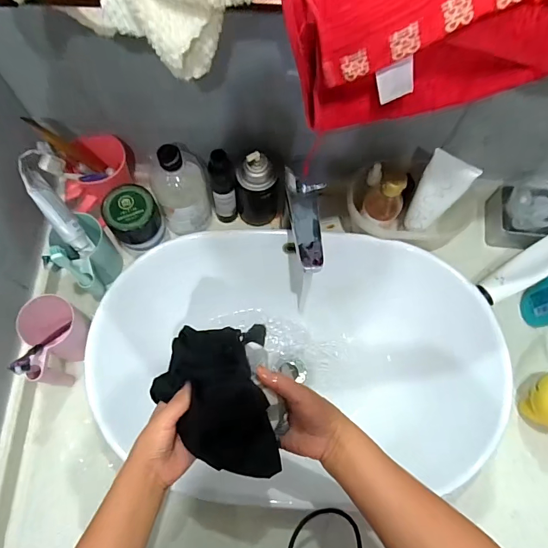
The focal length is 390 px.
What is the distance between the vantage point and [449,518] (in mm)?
338

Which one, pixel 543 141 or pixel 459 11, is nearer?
pixel 459 11

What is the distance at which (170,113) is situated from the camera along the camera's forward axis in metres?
0.575

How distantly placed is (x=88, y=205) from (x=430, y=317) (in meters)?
0.556

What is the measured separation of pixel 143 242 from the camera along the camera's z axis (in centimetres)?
60.9

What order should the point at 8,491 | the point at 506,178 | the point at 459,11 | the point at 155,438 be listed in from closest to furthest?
the point at 459,11 < the point at 155,438 < the point at 8,491 < the point at 506,178

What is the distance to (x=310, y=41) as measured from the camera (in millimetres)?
334

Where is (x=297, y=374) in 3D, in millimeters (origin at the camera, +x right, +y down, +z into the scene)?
(40, 180, 670)

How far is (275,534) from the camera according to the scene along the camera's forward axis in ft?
1.660

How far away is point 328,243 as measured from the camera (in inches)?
26.90

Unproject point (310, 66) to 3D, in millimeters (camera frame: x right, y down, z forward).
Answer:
(28, -161, 349)

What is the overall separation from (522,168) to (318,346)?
424 millimetres

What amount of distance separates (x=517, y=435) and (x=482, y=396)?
91 mm

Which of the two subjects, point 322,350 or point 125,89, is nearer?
point 125,89

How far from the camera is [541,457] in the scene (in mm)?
550

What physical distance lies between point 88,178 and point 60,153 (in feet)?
0.149

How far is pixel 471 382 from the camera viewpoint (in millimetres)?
560

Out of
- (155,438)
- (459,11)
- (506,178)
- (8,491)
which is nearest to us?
(459,11)

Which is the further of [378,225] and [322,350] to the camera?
[322,350]

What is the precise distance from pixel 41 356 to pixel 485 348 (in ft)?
1.969

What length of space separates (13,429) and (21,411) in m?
0.026

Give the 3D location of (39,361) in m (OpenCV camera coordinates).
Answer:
(-0.302, 0.115, 0.482)

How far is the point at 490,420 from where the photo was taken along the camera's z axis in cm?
53.0
